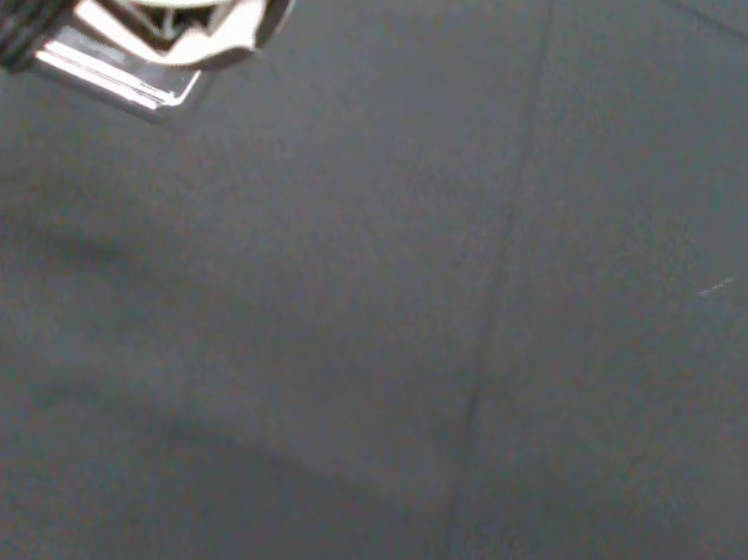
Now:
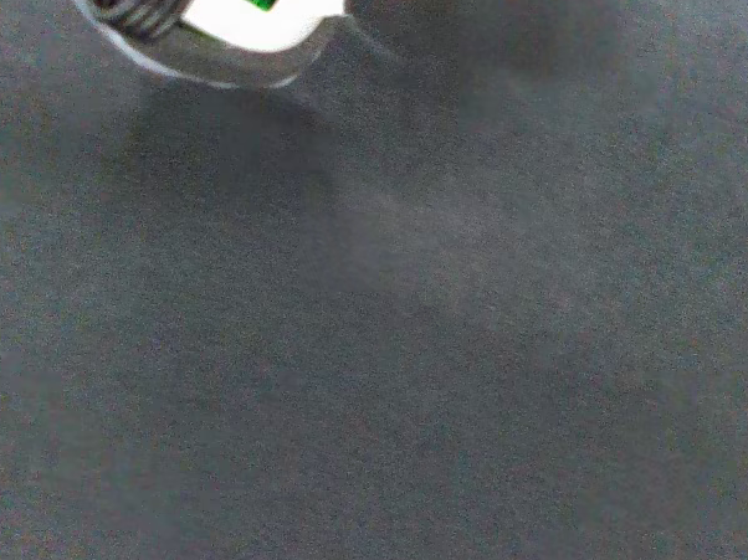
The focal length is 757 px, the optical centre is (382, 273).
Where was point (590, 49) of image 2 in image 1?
[379, 340]
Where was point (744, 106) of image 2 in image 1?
[446, 363]
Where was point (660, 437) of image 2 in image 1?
[397, 514]
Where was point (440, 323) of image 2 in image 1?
[309, 470]
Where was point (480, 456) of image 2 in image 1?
[323, 525]
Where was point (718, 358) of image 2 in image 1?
[424, 480]
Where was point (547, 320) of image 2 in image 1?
[353, 467]
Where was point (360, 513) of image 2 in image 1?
[276, 549]
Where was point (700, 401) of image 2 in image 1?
[415, 499]
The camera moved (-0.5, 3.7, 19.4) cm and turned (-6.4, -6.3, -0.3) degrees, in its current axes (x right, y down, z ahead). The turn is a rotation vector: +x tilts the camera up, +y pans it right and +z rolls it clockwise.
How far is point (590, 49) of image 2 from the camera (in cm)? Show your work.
Match in image 1: (379, 340)
Lens distortion: small
With the camera's turn undone = (379, 340) rotated by (6.4, 6.3, 0.3) degrees = (462, 256)
Shift in y = 256 - 49 = 207 px
Pixels from centre = 256 - 273 = -17 px
Depth = (focal length × move down - pixels from centre × move ahead) / shift = (757 × 3.7 - (-17) × 19.4) / 207 = (2800.9 - (-329.8)) / 207 = 3130.7 / 207 = 15.1 cm
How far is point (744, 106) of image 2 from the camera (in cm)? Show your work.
Match in image 1: (446, 363)
Lens distortion: small
With the camera's turn undone = (446, 363) rotated by (6.4, 6.3, 0.3) degrees = (530, 279)
Shift in x = 530 - 744 = -214 px
Pixels from centre = 530 - 382 = 148 px
Depth = (focal length × move right - pixels from centre × move ahead) / shift = (757 × (-0.5) - 148 × 19.4) / (-214) = (-378.5 - 2871.2) / (-214) = -3249.7 / (-214) = 15.2 cm
